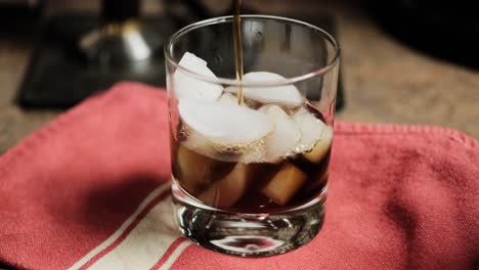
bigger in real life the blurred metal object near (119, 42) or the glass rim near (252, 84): the glass rim
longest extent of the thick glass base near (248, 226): 6.9 centimeters
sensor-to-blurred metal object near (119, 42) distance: 77.8 centimeters
